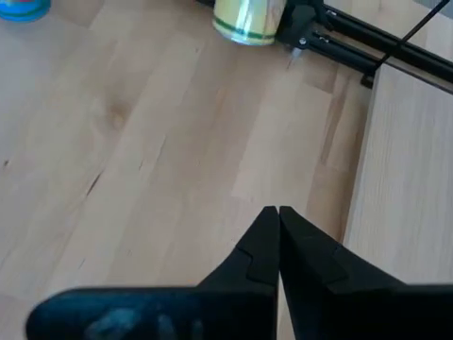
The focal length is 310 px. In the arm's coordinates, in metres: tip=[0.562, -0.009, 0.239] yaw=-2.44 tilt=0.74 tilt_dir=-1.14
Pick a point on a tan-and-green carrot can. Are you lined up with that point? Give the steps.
Tan-and-green carrot can: pixel (247, 18)
Where the gripper would land if lowered vertically: (203, 259)
Error right in the picture ≈ 0.016 m
Error up in the picture ≈ 0.202 m
Picture right, in the arm's axes = (cos(yaw), sin(yaw)) = (cos(-2.44), sin(-2.44)) = (-0.764, -0.645)
Picture up, in the arm's axes = (-sin(yaw), cos(yaw)) = (0.645, -0.764)
Move = error right * picture right + error up * picture up = 0.016 * (-0.764, -0.645) + 0.202 * (0.645, -0.764) = (0.118, -0.165) m
Goal = tip + move = (0.562, -0.009) + (0.118, -0.165) = (0.680, -0.174) m
Distance to move = sqrt(0.118^2 + (-0.165)^2) = 0.203 m
Lined up (within 0.02 m)? 0.203 >= 0.02, so no
